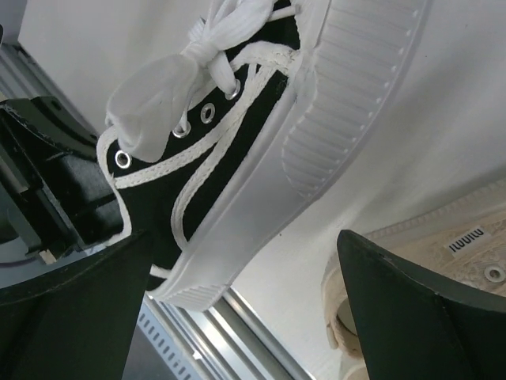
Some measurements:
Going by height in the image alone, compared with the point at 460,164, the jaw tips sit lower.
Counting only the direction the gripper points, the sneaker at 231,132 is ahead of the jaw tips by 14 millimetres.
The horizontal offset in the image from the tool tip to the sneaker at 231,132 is 5 millimetres to the left.
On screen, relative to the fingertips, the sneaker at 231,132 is higher.
